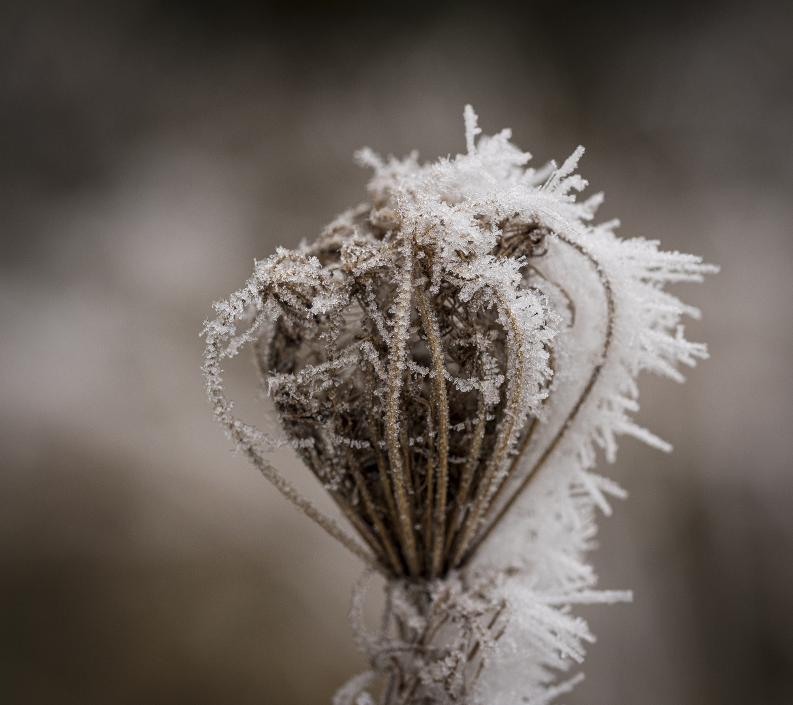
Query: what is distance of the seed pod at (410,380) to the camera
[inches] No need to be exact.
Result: Somewhere near 3 in.
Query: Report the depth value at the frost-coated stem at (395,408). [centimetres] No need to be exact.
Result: 7 cm.
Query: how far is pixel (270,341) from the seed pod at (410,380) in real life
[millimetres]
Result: 18 mm
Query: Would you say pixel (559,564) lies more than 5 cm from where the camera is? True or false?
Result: True.
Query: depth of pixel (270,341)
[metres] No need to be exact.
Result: Approximately 0.08 m.
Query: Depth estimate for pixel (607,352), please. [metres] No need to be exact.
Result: Approximately 0.08 m.
